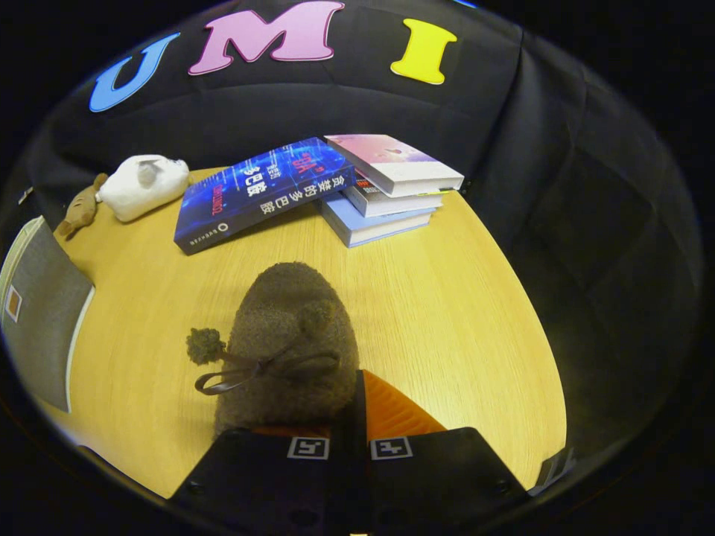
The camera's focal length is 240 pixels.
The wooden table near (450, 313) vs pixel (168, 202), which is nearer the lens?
The wooden table near (450, 313).

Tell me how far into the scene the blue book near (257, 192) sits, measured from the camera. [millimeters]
About 294 mm.

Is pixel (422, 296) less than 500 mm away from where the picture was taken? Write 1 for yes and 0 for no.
1

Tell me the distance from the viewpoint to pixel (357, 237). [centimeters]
About 33 cm.

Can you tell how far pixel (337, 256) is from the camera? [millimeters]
About 326 mm.

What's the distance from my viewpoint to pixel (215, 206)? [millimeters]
About 289 mm.

